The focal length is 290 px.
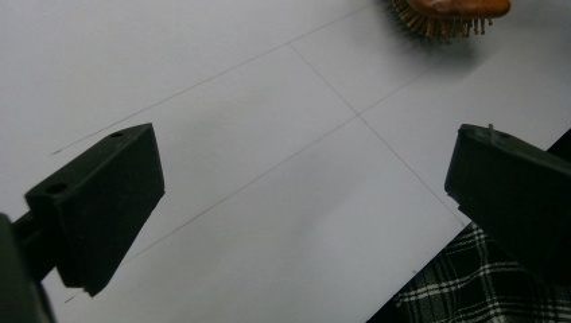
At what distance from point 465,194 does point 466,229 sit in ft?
0.443

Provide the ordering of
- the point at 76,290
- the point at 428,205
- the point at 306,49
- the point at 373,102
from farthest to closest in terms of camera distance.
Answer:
the point at 306,49
the point at 373,102
the point at 428,205
the point at 76,290

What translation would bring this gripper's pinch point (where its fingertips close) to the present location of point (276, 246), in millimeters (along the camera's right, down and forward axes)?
(-10, 57, 71)

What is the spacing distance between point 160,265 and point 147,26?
0.205m

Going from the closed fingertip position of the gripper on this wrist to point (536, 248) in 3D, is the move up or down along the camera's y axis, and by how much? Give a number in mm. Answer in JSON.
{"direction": "down", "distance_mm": 24}

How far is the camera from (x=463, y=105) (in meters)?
0.241

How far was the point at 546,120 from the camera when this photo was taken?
9.46 inches

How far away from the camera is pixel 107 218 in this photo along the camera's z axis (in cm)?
6.8

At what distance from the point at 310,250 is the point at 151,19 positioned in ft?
0.789

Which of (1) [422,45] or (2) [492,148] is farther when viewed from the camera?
(1) [422,45]

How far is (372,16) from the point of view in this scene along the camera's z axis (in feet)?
0.927

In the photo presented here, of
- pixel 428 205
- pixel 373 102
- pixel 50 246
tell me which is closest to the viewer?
pixel 50 246

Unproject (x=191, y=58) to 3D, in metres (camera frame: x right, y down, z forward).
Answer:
(-0.078, -0.086, 0.242)

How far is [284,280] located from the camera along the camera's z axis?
0.560 feet

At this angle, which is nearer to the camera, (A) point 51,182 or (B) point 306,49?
(A) point 51,182

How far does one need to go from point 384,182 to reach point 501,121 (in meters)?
0.121

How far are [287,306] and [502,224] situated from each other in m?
0.125

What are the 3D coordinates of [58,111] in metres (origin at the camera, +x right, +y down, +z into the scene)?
(-0.165, -0.037, 0.210)

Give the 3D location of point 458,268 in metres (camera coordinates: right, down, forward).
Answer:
(0.110, 0.068, 0.185)

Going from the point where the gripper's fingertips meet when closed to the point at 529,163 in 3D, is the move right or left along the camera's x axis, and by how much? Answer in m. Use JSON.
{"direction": "right", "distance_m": 0.050}

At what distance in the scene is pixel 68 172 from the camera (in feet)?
0.213

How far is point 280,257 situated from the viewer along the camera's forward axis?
177 millimetres

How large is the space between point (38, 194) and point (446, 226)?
21.0cm

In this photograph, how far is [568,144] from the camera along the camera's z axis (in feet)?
0.770

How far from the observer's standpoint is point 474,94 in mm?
247

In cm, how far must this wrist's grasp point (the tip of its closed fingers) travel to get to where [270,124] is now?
11.5

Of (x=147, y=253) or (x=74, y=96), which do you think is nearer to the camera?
(x=147, y=253)
